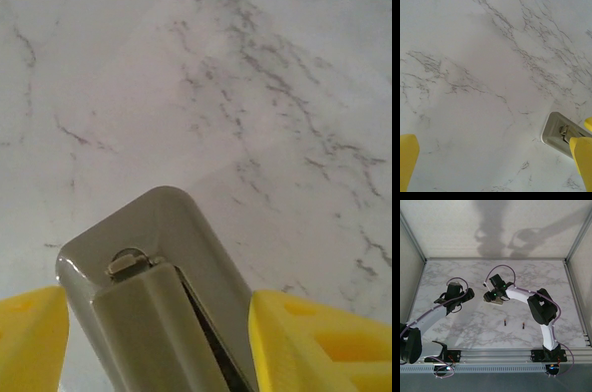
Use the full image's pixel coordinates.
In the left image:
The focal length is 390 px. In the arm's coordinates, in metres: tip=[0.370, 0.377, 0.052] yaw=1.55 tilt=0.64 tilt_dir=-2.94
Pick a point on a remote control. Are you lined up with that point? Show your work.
Remote control: at (142, 248)
Where the gripper would land if lowered vertically: (163, 302)
Error right in the picture ≈ -0.008 m
Error up in the picture ≈ 0.013 m
Picture right, in the arm's axes = (cos(yaw), sin(yaw)) = (cos(1.55), sin(1.55)) = (0.021, 1.000)
Picture up, in the arm's axes = (-sin(yaw), cos(yaw)) = (-1.000, 0.021)
Move = error right × picture right + error up × picture up = -0.008 × (0.021, 1.000) + 0.013 × (-1.000, 0.021) = (-0.013, -0.008) m
Goal = tip + move = (0.370, 0.377) + (-0.013, -0.008) = (0.357, 0.369) m
Distance to move = √((-0.013)² + (-0.008)²) = 0.015 m
Lined up (within 0.02 m)? 0.015 < 0.02, so yes
